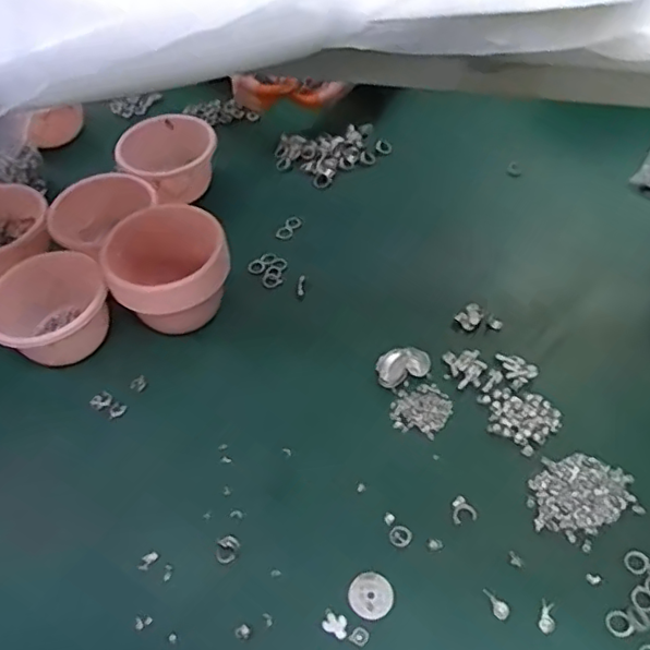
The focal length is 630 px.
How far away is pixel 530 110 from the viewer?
1.040 meters

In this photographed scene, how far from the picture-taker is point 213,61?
355mm

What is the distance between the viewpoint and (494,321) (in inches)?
32.24

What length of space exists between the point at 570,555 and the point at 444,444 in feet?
0.556

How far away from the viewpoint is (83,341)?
790 millimetres

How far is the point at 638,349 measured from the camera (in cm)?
78.7

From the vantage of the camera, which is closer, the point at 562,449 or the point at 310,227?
the point at 562,449

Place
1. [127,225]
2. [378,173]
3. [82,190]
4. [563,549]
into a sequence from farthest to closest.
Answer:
[378,173], [82,190], [127,225], [563,549]

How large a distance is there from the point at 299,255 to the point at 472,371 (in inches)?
12.20

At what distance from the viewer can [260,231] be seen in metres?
0.954

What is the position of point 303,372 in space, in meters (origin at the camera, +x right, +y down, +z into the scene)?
(-0.027, 0.060, 0.794)

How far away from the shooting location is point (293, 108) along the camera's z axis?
3.524 feet

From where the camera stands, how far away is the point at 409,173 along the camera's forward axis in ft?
3.380

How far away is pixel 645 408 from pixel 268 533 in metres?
0.449

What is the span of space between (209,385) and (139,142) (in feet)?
1.418

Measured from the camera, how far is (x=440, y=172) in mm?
1029

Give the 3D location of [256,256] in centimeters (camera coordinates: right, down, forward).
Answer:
(-9.9, -9.9, 91.8)

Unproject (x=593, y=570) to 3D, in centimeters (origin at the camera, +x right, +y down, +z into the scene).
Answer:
(26.2, 24.0, 61.6)

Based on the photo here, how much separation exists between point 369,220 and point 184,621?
1.999 feet

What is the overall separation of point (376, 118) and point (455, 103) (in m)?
0.132

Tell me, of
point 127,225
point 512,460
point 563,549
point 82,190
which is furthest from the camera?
point 82,190

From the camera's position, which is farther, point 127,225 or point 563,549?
point 127,225

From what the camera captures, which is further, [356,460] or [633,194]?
[633,194]
